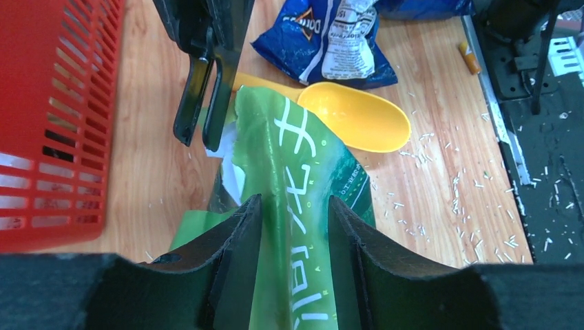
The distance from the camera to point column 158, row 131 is 14.2 inches.
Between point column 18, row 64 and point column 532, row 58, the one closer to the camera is point column 18, row 64.
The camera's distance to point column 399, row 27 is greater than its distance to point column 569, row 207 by 2.3 inches.
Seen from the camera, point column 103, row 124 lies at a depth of 13.0 inches.
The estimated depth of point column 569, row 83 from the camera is 14.1 inches.
